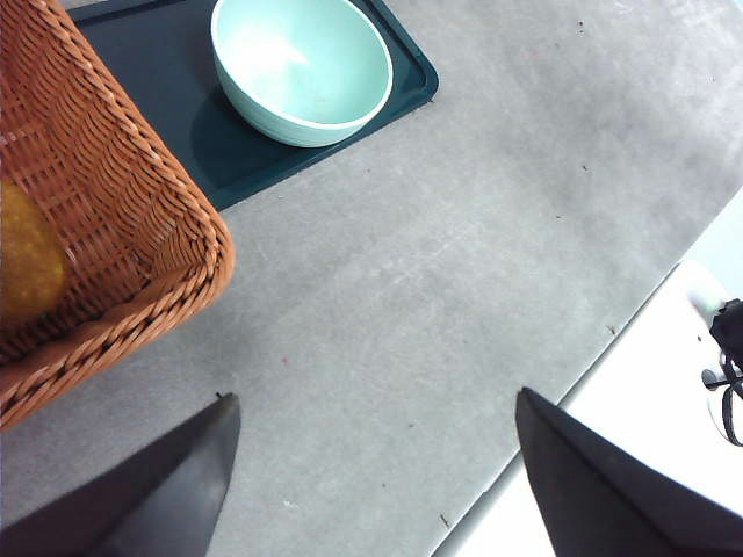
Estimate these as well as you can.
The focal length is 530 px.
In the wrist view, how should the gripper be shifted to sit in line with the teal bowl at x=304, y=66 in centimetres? 5.9 cm left and 8.2 cm up
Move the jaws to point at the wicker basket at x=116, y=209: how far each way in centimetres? 15.0 cm left and 0.3 cm up
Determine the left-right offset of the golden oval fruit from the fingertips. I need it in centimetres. 16.3 cm left
